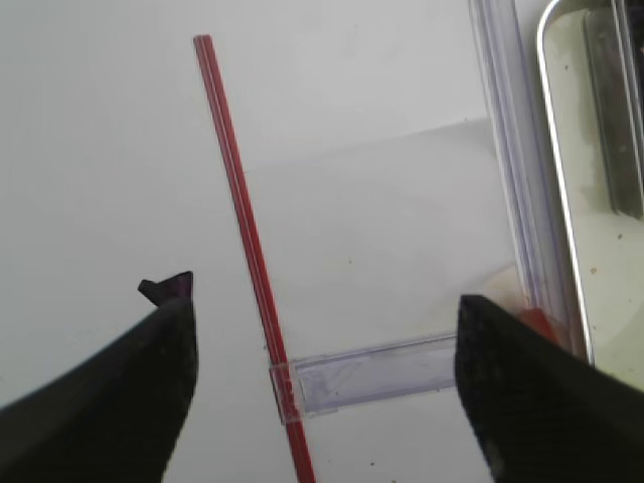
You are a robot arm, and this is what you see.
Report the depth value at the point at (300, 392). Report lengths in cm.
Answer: approx. 32.5 centimetres
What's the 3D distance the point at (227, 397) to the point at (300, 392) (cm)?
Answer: approx. 4.9 centimetres
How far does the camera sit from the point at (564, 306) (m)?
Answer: approx. 0.301 metres
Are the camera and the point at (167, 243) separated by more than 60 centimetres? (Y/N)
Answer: N
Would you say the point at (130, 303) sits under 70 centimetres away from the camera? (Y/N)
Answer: Y
